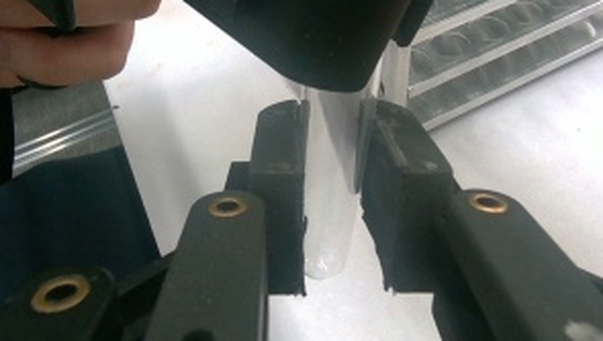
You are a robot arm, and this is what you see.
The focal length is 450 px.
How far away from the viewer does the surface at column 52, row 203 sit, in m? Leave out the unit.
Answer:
0.286
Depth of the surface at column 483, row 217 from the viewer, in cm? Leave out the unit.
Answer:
7.0
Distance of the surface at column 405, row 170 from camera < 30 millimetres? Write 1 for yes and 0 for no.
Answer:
0
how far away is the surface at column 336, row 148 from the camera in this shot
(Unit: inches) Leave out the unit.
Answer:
3.4
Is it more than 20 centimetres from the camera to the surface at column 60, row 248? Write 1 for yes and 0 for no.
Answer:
1
